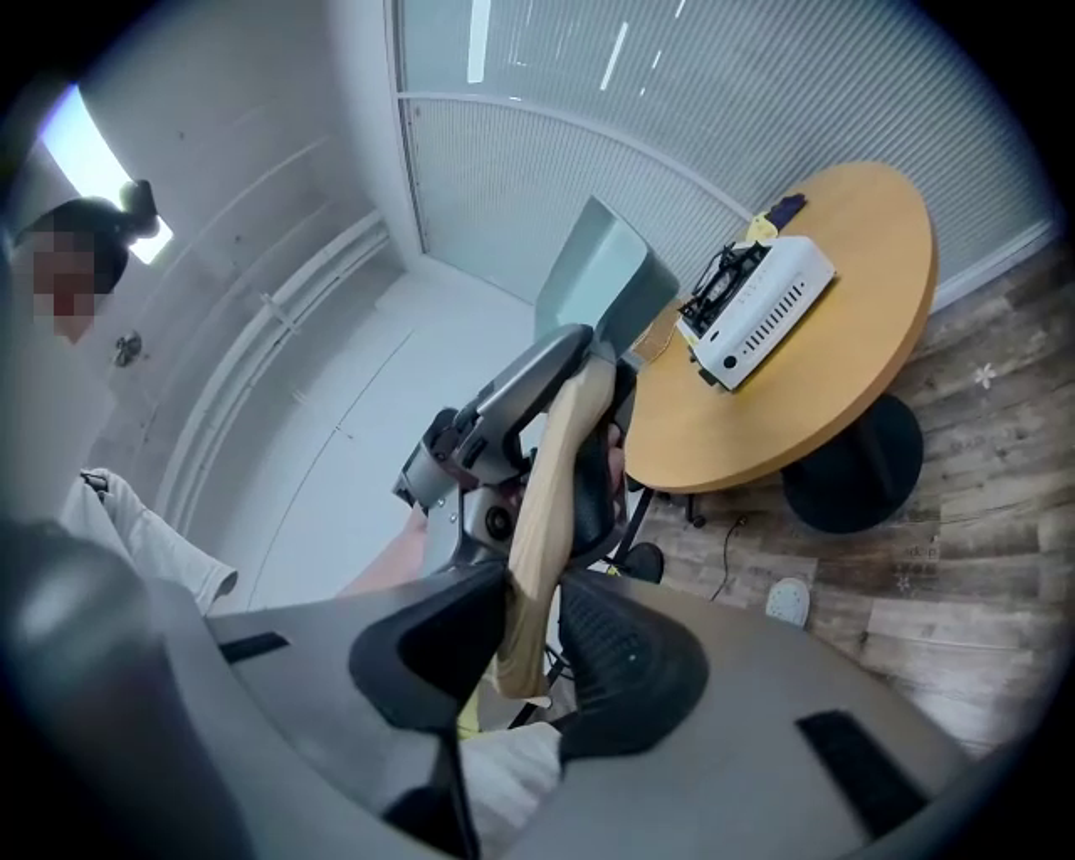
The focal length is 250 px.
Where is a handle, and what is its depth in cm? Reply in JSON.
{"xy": [540, 556], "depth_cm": 9.8}
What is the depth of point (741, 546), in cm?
82.4
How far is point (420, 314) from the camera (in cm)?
166.9
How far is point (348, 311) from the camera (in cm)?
160.4
